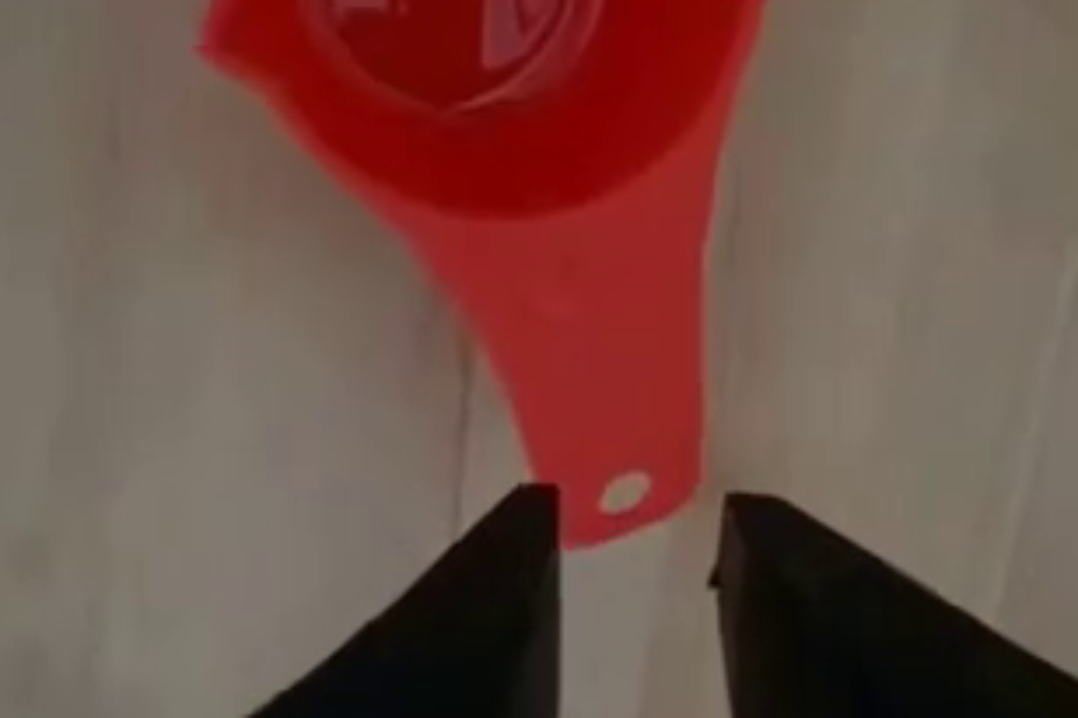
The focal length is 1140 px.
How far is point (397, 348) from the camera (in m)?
0.215
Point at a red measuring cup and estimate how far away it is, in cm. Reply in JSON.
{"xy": [488, 8], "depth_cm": 19.6}
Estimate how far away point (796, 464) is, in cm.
25.0
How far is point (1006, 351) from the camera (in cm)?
26.0
